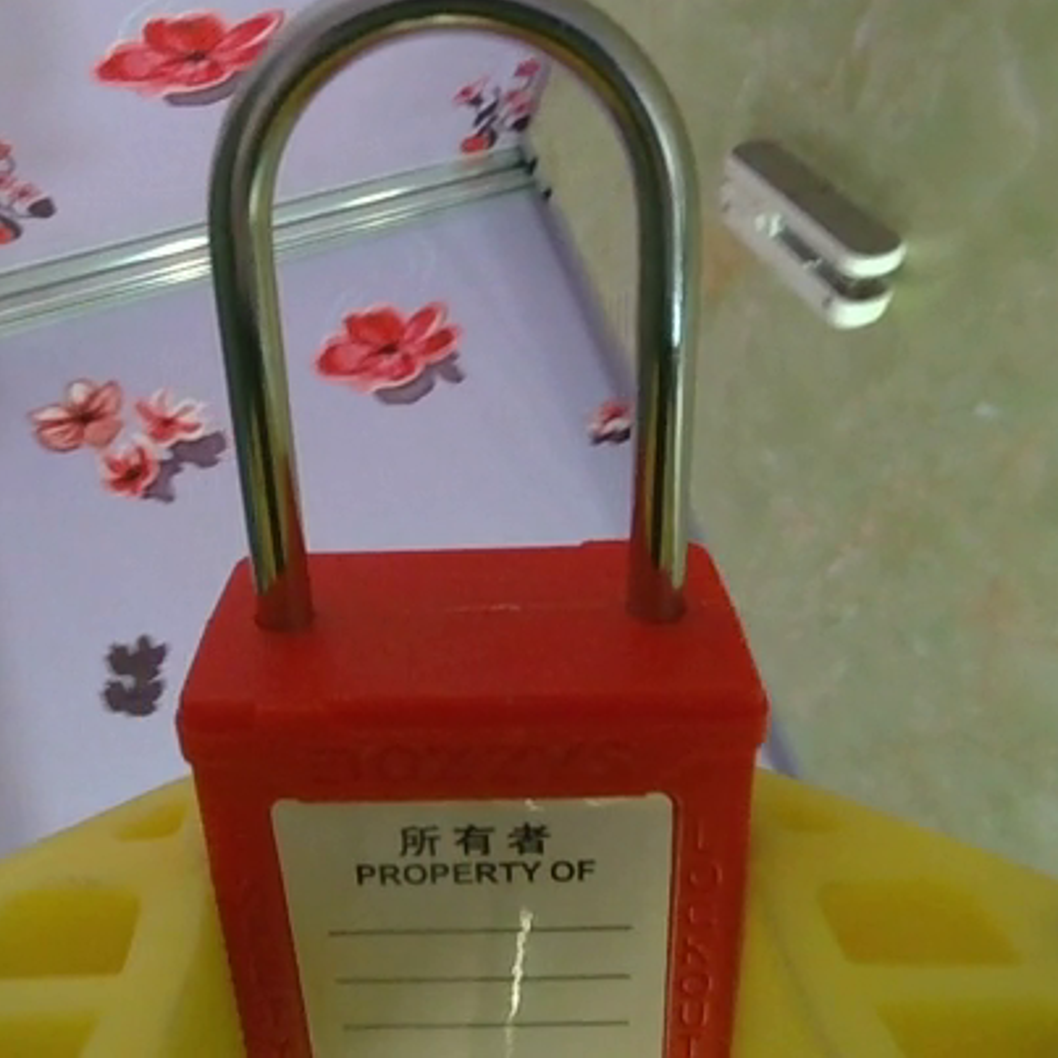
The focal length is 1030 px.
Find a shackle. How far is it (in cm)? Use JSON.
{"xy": [518, 6], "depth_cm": 6.3}
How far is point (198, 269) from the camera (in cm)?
81.0
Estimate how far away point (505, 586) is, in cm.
8.1
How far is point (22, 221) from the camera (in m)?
0.717
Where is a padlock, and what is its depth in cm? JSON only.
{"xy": [476, 770], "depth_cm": 6.9}
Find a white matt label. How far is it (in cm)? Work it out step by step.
Position in the image: (484, 928)
Endpoints: (294, 932), (667, 924)
Apparent size = √((667 - 294)² + (932 - 924)²) = 373 px
Real size ≈ 2.7 cm
Distance from the camera = focal length × real size / apparent size = 1030 × 2.7 / 373 = 7.5 cm
